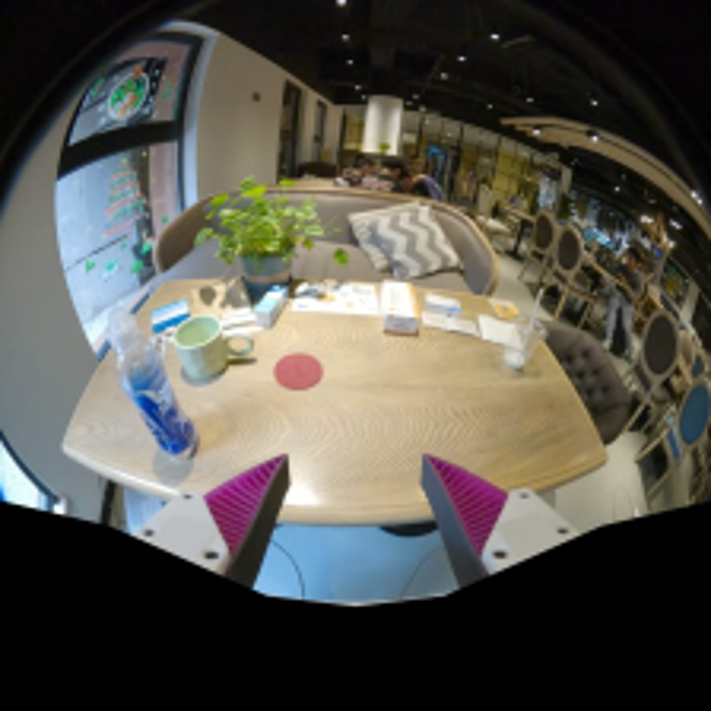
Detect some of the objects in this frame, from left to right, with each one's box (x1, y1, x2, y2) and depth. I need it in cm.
- blue plastic bottle: [108, 308, 197, 460], 22.6 cm
- beige sofa: [152, 184, 498, 295], 122.1 cm
- blue and white box: [152, 298, 190, 333], 55.5 cm
- light green mug: [171, 314, 254, 381], 50.3 cm
- green potted plant: [194, 178, 327, 302], 55.6 cm
- blue and white box: [254, 286, 289, 327], 57.9 cm
- red round coaster: [273, 352, 324, 390], 50.4 cm
- white paper: [292, 286, 381, 314], 70.2 cm
- grey chevron pillow: [371, 206, 460, 279], 132.0 cm
- white box: [381, 279, 419, 336], 62.9 cm
- white paper: [422, 311, 479, 336], 66.9 cm
- blue and white box: [425, 292, 460, 317], 70.4 cm
- white paper: [479, 314, 521, 346], 67.2 cm
- clear drinking glass: [505, 314, 546, 371], 52.8 cm
- round back chair: [530, 209, 559, 254], 234.0 cm
- round back chair: [552, 225, 584, 286], 192.9 cm

